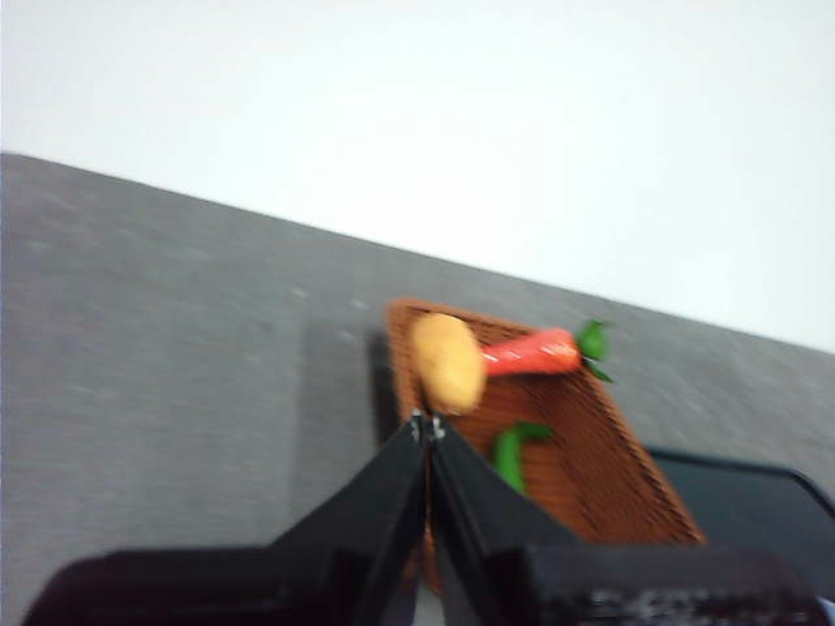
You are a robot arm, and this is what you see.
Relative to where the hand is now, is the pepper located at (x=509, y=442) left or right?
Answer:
right
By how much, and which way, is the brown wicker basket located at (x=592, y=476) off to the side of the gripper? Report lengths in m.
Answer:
right 0.129 meters
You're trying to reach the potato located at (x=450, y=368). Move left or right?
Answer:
right
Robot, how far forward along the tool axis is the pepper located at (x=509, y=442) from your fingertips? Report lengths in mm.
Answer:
274 millimeters
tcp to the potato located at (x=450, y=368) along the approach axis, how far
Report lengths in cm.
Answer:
29.8 centimeters
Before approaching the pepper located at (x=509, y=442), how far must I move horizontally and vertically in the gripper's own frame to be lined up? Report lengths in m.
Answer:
right 0.062 meters / down 0.179 meters
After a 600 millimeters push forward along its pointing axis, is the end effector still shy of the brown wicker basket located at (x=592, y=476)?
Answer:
no
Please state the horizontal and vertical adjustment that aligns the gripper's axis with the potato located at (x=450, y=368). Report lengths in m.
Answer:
right 0.018 meters / down 0.128 meters
